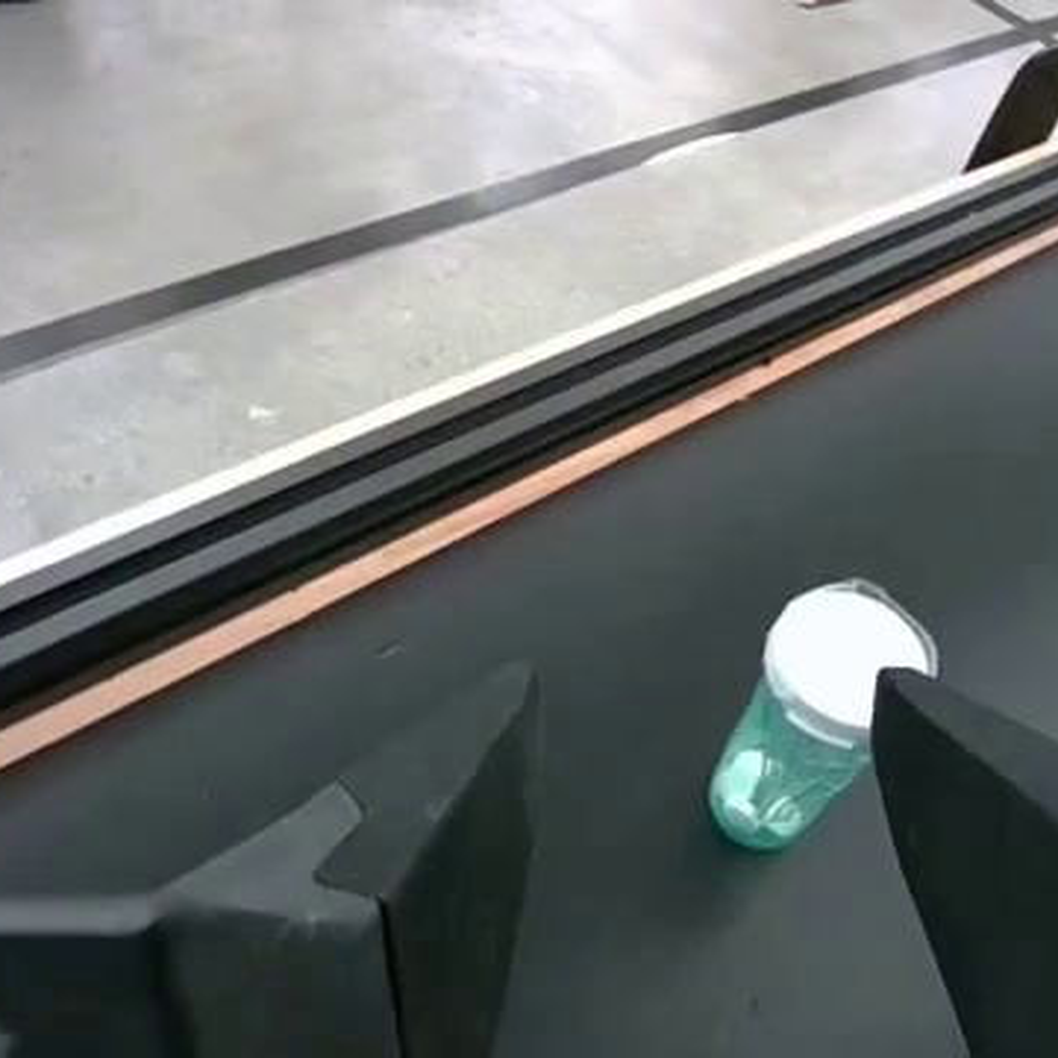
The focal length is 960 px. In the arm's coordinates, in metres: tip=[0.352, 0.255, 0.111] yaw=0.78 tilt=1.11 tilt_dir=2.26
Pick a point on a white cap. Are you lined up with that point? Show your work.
White cap: pixel (841, 653)
Where the gripper would land if lowered vertically: (580, 1010)
Offset right in the picture ≈ 0.032 m
Offset up in the picture ≈ 0.033 m
Picture right, in the arm's axes = (cos(yaw), sin(yaw)) = (cos(0.78), sin(0.78)) = (0.711, 0.703)
Picture up, in the arm's axes = (-sin(yaw), cos(yaw)) = (-0.703, 0.711)
Move = offset right × picture right + offset up × picture up = 0.032 × (0.711, 0.703) + 0.033 × (-0.703, 0.711) = (0.000, 0.046) m
Goal = tip + move = (0.352, 0.255) + (0.000, 0.046) = (0.352, 0.301) m
Length of the move = √(0.000² + 0.046²) = 0.046 m
Lined up (within 0.02 m)? 0.046 ≥ 0.02, so no
